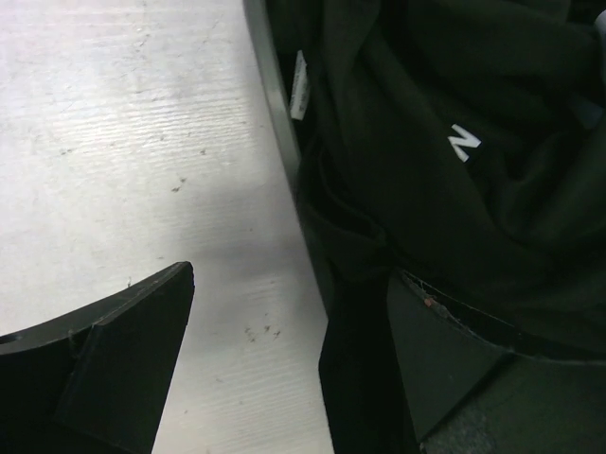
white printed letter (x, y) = (464, 142)
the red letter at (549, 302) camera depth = no red letter in view
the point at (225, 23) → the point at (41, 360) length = 7.6 in
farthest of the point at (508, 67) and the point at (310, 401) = the point at (310, 401)
